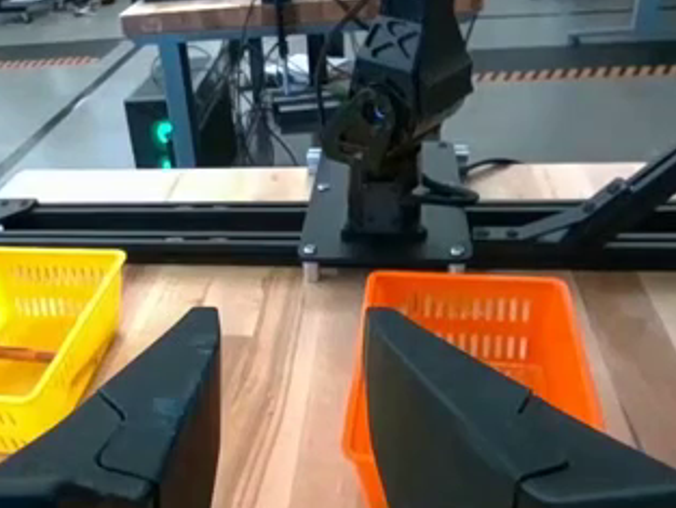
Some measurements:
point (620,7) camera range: 443.4 cm
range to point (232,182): 67.9 cm
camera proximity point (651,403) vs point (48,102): Point (651,403)
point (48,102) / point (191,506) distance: 397.8 cm
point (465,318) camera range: 44.2 cm
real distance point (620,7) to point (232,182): 439.7 cm
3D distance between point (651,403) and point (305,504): 20.4 cm
